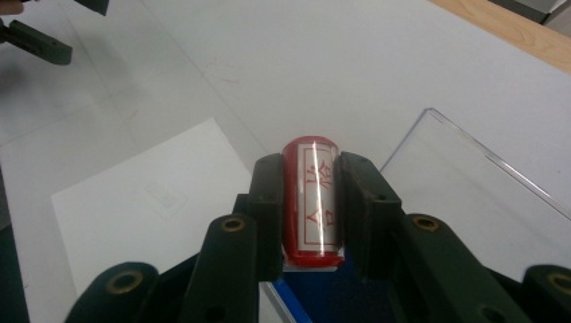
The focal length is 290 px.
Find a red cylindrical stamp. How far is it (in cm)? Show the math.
Pixel: (311, 241)
Edge pixels: (308, 136), (313, 266)
Apparent size = √((313 - 308)² + (266 - 136)²) = 130 px
True size ≈ 4.2 cm
Depth = focal length · true size / apparent size = 290 · 4.2 / 130 = 9.4 cm
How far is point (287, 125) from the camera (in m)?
0.271
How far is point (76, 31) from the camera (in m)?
0.359
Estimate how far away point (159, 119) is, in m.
0.281
